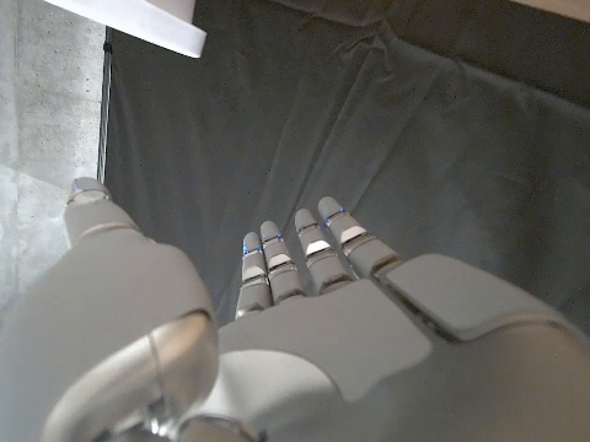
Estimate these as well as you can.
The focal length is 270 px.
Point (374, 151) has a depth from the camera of 48.6 cm.
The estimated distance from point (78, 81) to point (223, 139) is 63.6 cm.
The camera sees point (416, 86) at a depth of 44.6 cm.
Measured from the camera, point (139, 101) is 75.8 cm away.
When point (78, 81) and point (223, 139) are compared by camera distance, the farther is point (78, 81).
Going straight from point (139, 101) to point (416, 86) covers 72.5 cm.
